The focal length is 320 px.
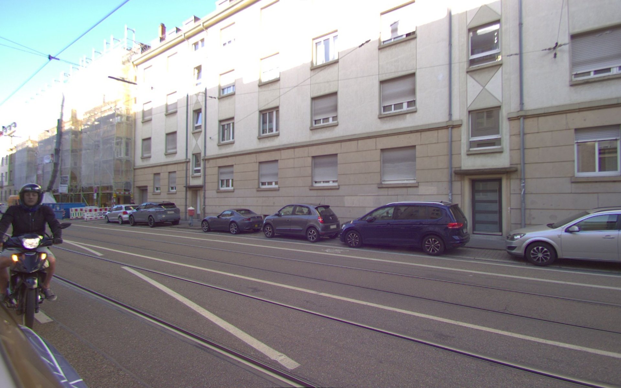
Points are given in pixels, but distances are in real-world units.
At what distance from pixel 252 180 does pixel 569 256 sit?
1623 cm

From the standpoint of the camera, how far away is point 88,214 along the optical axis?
30.5 metres

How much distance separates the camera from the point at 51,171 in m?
40.1

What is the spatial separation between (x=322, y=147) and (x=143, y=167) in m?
19.7

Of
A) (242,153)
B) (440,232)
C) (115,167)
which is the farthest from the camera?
(115,167)

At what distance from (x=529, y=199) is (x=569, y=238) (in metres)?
4.13

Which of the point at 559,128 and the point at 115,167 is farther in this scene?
the point at 115,167

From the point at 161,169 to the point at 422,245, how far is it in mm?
23862

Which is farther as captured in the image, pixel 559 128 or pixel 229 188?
pixel 229 188

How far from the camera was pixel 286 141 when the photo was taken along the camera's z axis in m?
19.0

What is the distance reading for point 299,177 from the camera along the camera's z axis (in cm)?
1830

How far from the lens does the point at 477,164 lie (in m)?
12.9

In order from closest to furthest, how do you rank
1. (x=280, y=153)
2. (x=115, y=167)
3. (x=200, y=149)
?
(x=280, y=153) → (x=200, y=149) → (x=115, y=167)

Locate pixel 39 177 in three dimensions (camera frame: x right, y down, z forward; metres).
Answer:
(-35.70, -1.93, 43.28)

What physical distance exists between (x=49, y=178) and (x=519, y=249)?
164ft

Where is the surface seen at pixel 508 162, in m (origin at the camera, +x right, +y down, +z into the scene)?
(7.68, -1.13, 12.21)

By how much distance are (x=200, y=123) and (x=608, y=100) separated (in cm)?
2292

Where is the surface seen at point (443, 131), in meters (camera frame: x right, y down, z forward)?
(5.82, -2.54, 13.64)

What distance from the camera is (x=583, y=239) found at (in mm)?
7860

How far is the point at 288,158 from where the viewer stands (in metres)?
18.9

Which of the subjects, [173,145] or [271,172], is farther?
[173,145]

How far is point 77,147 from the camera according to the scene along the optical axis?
39.5 metres

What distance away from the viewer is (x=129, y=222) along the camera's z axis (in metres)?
22.6
